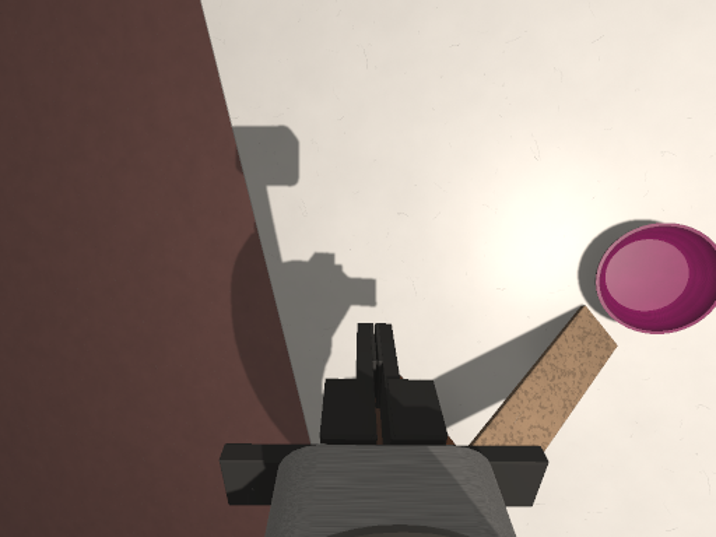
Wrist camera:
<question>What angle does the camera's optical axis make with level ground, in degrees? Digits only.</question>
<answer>75</answer>
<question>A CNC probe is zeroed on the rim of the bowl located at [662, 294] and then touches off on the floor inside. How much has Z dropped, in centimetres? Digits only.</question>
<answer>1.7</answer>
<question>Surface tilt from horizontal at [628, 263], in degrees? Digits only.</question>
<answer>0</answer>
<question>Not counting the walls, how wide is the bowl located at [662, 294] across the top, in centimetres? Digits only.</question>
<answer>7.6</answer>
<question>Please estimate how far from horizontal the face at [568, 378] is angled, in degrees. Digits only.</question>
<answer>38</answer>
